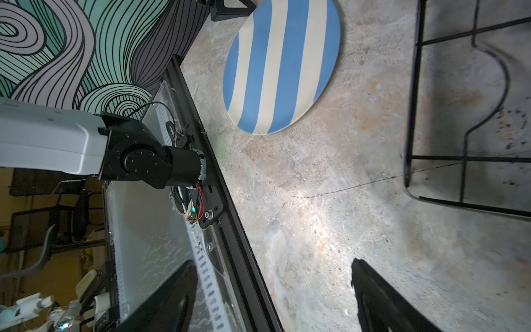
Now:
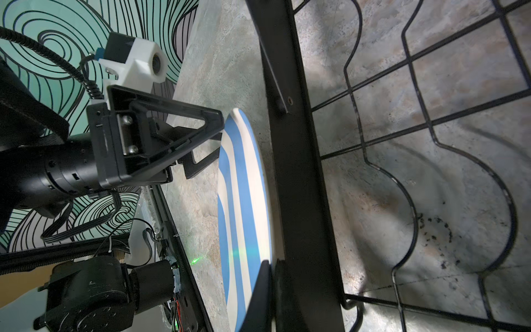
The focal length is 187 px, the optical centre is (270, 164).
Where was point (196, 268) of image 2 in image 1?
[225, 162]
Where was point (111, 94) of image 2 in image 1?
moved
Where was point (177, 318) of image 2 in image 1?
[196, 204]
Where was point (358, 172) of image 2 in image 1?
[448, 74]
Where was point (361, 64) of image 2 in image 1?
out of view
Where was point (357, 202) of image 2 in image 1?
[438, 100]
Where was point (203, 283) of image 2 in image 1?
[232, 175]
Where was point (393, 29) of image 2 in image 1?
out of view
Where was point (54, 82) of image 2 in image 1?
out of view
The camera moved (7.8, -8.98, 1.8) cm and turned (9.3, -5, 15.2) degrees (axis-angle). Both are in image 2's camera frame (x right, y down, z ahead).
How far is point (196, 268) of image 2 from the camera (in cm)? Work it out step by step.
In image 1: (225, 162)
Lens distortion: small, but non-square pixels can throw off triangulation
Estimated depth ≈ 29.4 cm
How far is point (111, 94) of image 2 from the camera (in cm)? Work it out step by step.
In image 1: it moved, so can't triangulate
Estimated depth ≈ 13.1 cm
